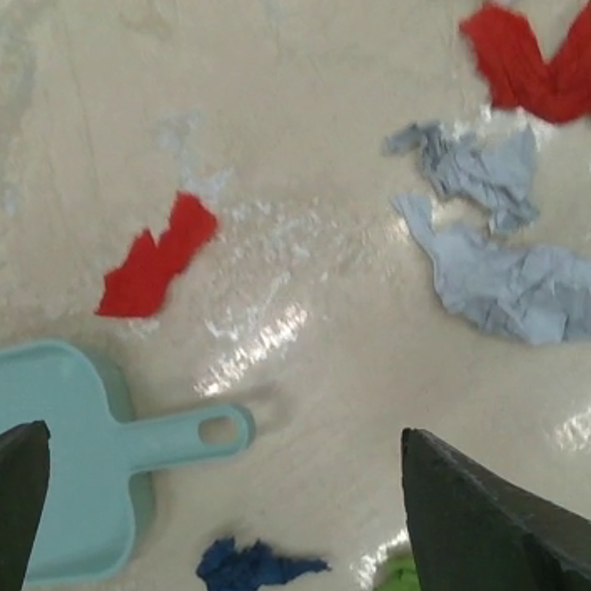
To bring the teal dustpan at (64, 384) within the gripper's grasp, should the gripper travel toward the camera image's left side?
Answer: yes
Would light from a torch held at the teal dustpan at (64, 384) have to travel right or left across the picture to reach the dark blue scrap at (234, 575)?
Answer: right
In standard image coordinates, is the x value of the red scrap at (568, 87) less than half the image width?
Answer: no
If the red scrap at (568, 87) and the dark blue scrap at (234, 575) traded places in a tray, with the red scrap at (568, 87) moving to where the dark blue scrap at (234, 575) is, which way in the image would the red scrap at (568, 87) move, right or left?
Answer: left
